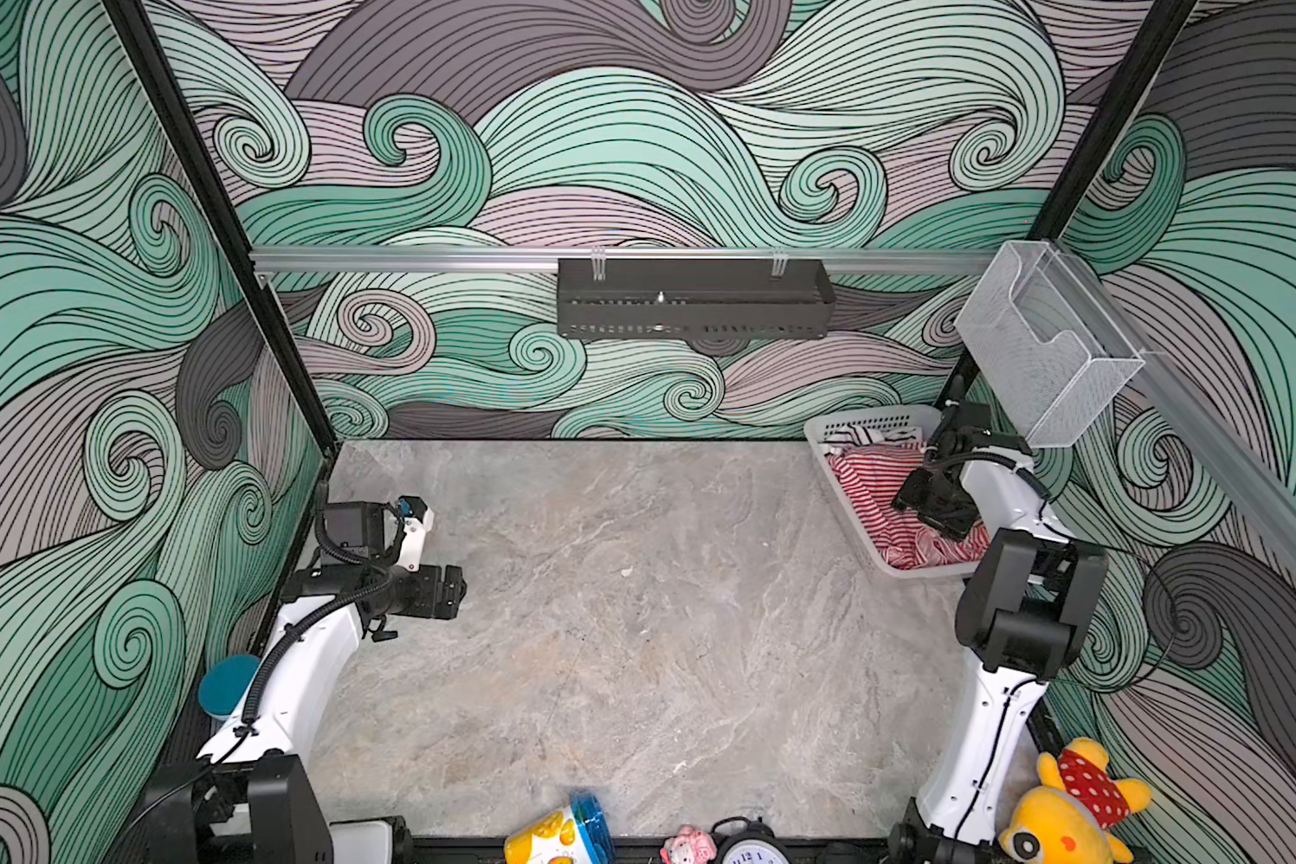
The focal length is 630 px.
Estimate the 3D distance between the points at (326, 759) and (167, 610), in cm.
28.7
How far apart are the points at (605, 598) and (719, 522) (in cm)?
25.5
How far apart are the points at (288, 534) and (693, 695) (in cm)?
76.8
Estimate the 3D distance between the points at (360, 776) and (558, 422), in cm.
70.1
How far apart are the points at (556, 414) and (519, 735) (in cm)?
60.4
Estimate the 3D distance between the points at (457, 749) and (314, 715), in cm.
39.7
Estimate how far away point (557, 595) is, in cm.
102.3
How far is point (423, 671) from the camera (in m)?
0.933
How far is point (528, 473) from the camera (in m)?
1.206
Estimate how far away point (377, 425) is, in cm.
124.8
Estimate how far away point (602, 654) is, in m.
0.950
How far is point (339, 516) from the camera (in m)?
0.662
